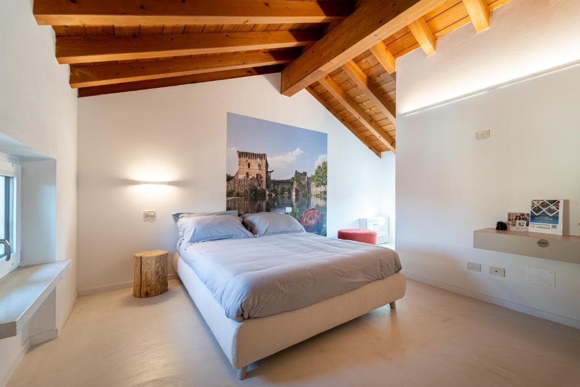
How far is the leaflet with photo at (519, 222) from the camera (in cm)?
243.9
